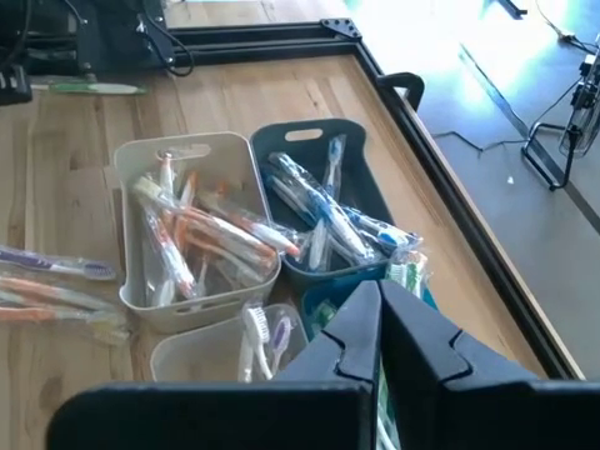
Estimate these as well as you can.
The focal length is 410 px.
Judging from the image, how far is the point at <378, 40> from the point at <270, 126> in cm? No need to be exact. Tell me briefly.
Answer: Roughly 212 cm.
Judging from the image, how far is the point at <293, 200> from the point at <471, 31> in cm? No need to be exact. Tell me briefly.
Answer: Roughly 259 cm.
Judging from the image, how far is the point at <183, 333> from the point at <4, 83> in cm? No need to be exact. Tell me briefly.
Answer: Roughly 32 cm.
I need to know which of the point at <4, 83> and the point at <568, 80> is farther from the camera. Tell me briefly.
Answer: The point at <568, 80> is the farther one.
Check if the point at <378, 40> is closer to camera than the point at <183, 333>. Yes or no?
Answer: No.
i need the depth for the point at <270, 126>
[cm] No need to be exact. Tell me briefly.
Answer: 48 cm or so.
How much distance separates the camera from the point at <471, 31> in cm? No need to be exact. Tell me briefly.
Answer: It's about 248 cm away.
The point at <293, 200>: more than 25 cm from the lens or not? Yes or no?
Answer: Yes.
